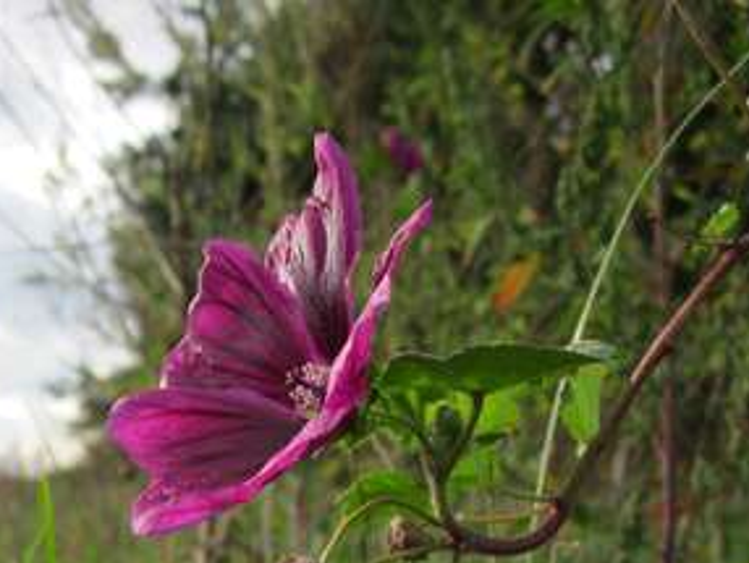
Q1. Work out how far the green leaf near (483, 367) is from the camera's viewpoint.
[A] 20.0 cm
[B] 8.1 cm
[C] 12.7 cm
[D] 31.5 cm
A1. [A]

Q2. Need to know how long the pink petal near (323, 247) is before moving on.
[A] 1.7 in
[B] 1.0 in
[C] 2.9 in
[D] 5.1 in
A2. [B]

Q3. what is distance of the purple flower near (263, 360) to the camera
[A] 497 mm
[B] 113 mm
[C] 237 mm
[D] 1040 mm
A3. [C]

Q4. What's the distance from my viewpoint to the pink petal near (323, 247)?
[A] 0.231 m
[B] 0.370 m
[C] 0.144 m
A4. [A]

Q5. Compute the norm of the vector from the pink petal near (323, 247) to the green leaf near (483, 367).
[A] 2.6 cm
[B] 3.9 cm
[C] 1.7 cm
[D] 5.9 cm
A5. [B]

